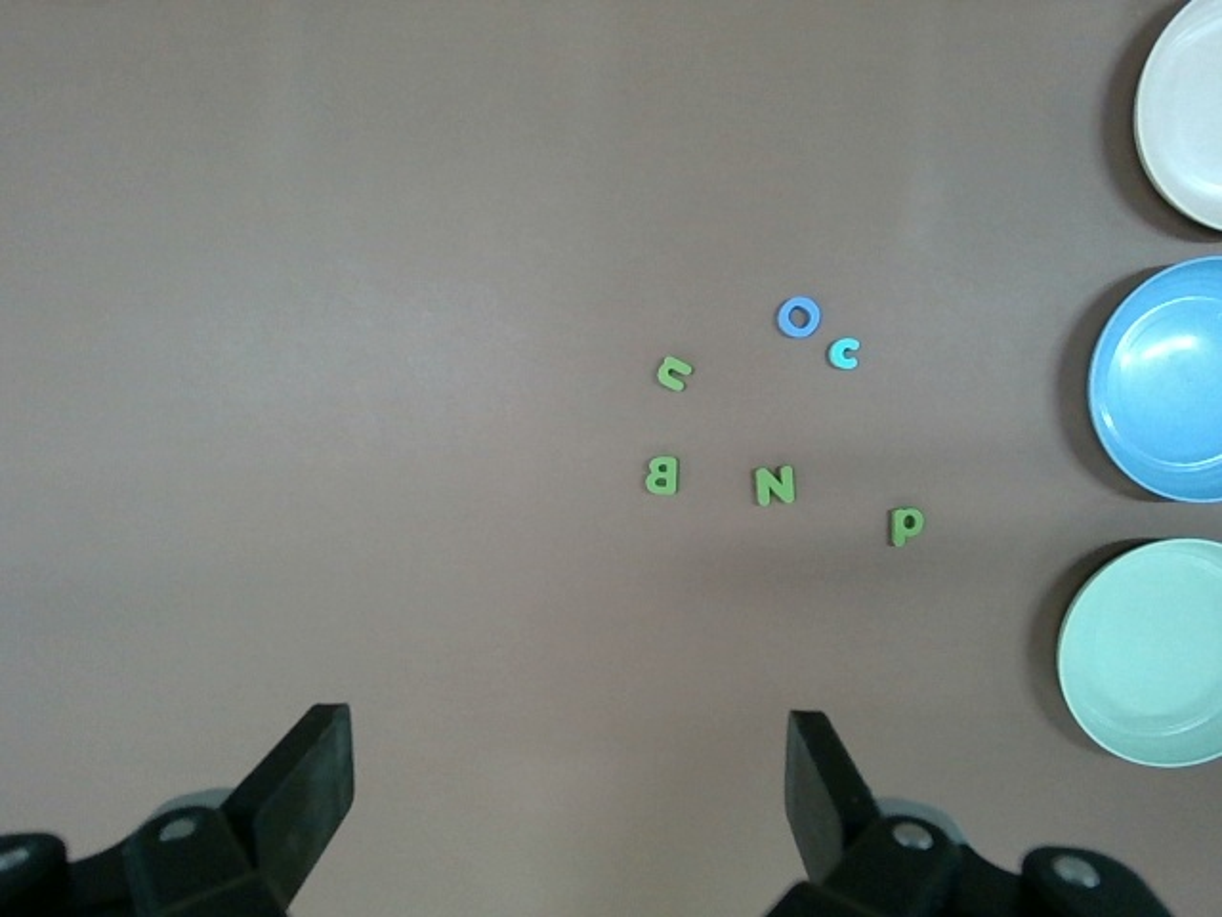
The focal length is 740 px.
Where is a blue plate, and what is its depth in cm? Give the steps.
Location: (1156, 367)
Edge pixels: (1155, 277), (1155, 491)
Size in pixels = 491 - 277 = 214 px
Physical size ≈ 17.5 cm
Distance from the camera = focal length × physical size / size in pixels = 740 × 17.5 / 214 = 60.5 cm
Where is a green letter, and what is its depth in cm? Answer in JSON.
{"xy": [770, 486], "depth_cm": 62.3}
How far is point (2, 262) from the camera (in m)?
0.607
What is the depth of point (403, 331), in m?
0.614
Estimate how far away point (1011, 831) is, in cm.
65.9
